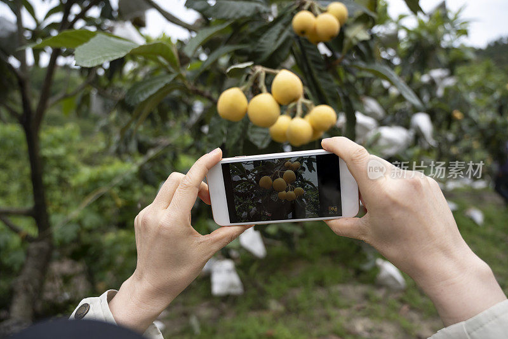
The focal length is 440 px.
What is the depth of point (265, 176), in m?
0.435
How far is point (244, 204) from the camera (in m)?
0.439
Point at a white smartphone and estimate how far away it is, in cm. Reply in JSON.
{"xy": [282, 189], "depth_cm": 43.7}
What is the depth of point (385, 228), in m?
0.357
